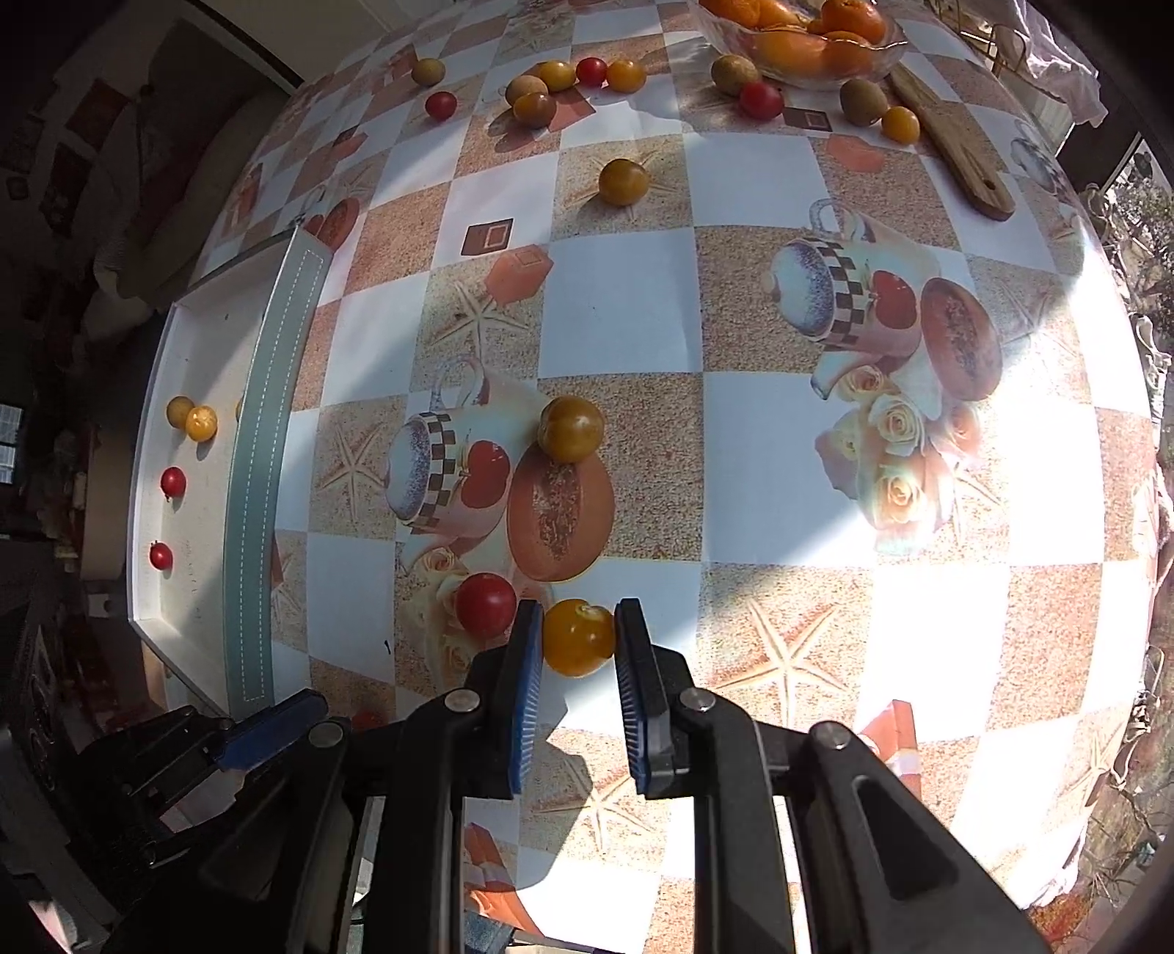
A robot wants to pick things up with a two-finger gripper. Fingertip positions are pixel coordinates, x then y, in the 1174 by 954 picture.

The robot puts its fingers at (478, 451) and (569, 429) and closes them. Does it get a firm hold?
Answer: No

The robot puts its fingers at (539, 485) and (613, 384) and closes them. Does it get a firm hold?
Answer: Yes

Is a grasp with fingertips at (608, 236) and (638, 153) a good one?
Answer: Yes

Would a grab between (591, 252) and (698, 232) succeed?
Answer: No

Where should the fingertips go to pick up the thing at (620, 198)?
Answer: [[579, 205], [675, 180]]

